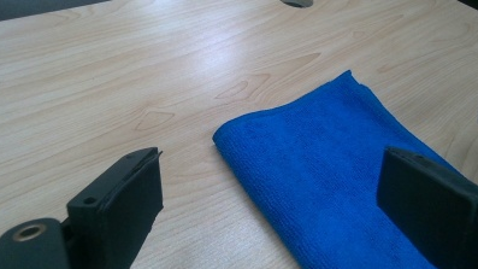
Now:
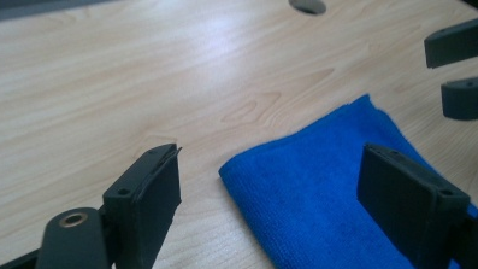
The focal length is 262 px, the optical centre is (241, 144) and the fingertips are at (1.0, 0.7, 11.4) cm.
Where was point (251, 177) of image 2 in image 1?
[241, 139]
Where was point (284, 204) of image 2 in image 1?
[271, 161]
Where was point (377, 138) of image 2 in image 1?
[360, 110]
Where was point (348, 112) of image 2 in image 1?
[332, 87]
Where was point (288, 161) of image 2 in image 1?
[276, 127]
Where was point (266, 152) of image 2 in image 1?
[255, 119]
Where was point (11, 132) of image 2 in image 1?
[25, 109]
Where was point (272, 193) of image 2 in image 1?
[260, 152]
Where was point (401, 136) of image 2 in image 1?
[384, 110]
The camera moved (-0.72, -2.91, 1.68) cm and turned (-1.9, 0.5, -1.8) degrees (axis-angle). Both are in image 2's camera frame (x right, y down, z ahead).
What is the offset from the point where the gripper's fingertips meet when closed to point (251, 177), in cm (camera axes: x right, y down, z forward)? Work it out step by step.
Match in image 1: (241, 139)
Lens distortion: small
Corrected for the turn = (241, 139) rotated by (1.9, -0.5, 1.8) degrees = (239, 130)
Disparity in y = 130 - 177 = -47 px
Pixels from centre = 130 - 144 = -14 px
Depth = (focal length · move down - pixels from centre · move ahead) / disparity = (262 · (-2.91) - (-14) · 1.68) / (-47) = (-762.42 - (-23.52)) / (-47) = -738.9 / (-47) = 15.7 cm
Right of the camera = (x - centre x) · depth / focal length = (251 - 241) · 15.7 / 262 = 0.6 cm
Down from the camera = (y - centre y) · depth / focal length = (177 - 144) · 15.7 / 262 = 2.0 cm
From the fingertips = (right, down, depth) - fingertips = (0.6, 2.0, 15.7) - (1.0, 0.7, 11.4) = (-0.4, 1.3, 4.3) cm
If I closed now, would that point be between the fingertips? no
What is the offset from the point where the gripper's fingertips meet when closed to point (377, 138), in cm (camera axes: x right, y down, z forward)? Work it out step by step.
Match in image 1: (360, 110)
Lens distortion: small
Corrected for the turn = (360, 110) rotated by (1.9, -0.5, 1.8) degrees = (359, 105)
Disparity in y = 105 - 138 = -33 px
Pixels from centre = 105 - 144 = -39 px
Depth = (focal length · move down - pixels from centre · move ahead) / disparity = (262 · (-2.91) - (-39) · 1.68) / (-33) = (-762.42 - (-65.52)) / (-33) = -696.9 / (-33) = 21.1 cm
Right of the camera = (x - centre x) · depth / focal length = (377 - 241) · 21.1 / 262 = 11.0 cm
Down from the camera = (y - centre y) · depth / focal length = (138 - 144) · 21.1 / 262 = -0.5 cm
From the fingertips = (right, down, depth) - fingertips = (11.0, -0.5, 21.1) - (1.0, 0.7, 11.4) = (10.0, -1.2, 9.7) cm
If I closed now, would that point be between the fingertips? no
